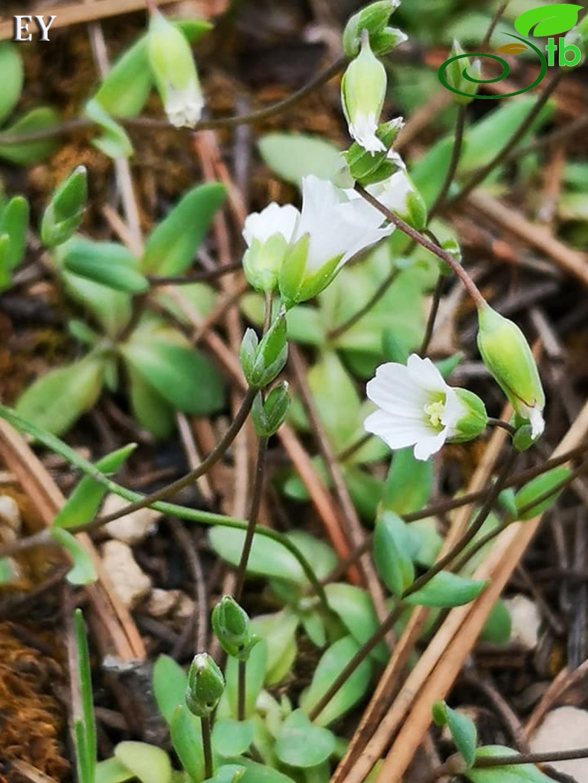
Q: how wide would u say the flower stem located at column 197, row 470 is
In mm, please. Roughly is fine.
A: 1
Q: Give an estimate of the overall length of the slender stalk located at column 251, row 517. In mm, please. Roughly is fine.
A: 17
Q: depth from camera for the green leaf located at column 266, row 553
In mm, please. Roughly is fine.
A: 178
Q: If you measured the green leaf located at column 266, row 553 with a tape, what would you get along its longest side in mm? Roughly is fine.
A: 15
Q: Do you know how wide the green flower bud located at column 512, row 366 is in mm? Roughly is fine.
A: 4
Q: Okay, and how long is the green flower bud located at column 512, row 366 in mm? Roughly is fine.
A: 14
Q: how far between the slender stalk located at column 251, row 517 and the small white pebble located at column 125, row 573
In mm, please. Roughly is fine.
A: 30
